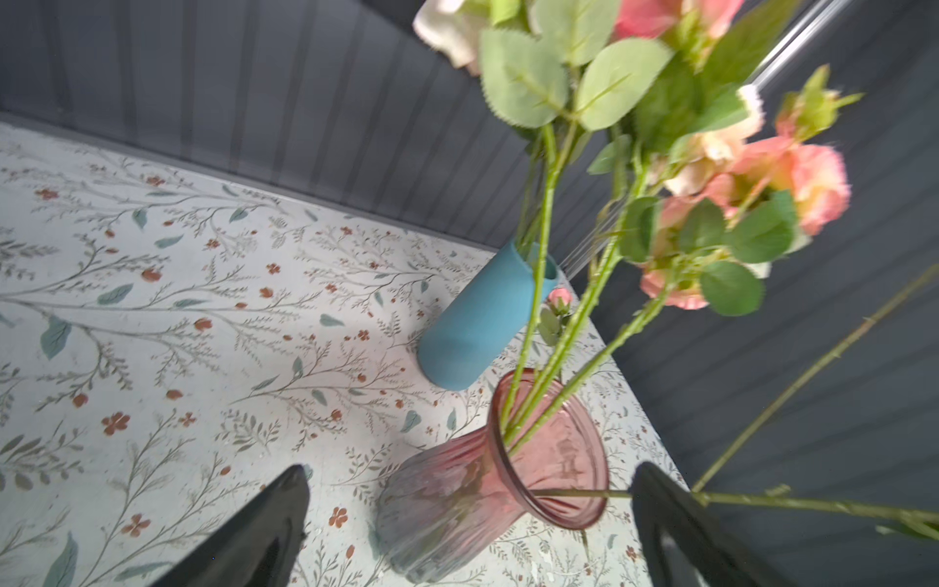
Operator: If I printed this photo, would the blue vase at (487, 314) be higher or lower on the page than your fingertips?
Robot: In the photo, the blue vase at (487, 314) appears higher than the fingertips.
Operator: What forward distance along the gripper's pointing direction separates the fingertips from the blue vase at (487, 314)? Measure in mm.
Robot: Around 271 mm forward.
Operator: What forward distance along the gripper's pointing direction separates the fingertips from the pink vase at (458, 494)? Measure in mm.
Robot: Around 98 mm forward.
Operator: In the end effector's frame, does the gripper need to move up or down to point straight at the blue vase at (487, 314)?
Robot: In the gripper's own frame, the vertical direction toward the blue vase at (487, 314) is down.
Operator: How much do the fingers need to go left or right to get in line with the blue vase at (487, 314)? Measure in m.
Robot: 0.021 m right to line up with the blue vase at (487, 314).
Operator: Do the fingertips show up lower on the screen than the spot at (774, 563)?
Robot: No.
